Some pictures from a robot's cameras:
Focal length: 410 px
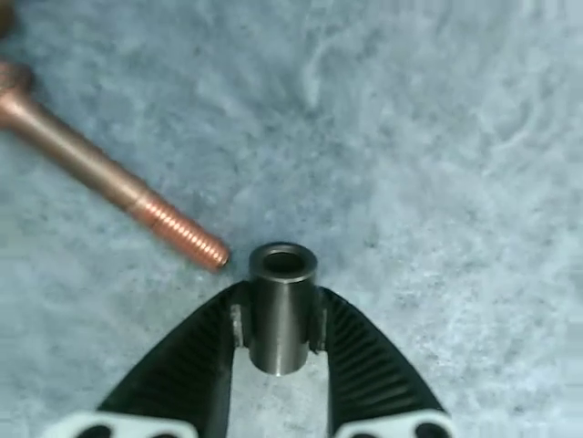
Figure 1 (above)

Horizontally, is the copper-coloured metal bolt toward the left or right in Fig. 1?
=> left
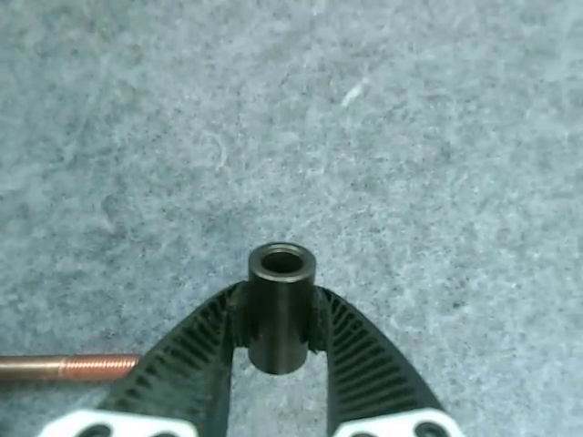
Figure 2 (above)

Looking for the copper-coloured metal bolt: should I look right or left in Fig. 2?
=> left
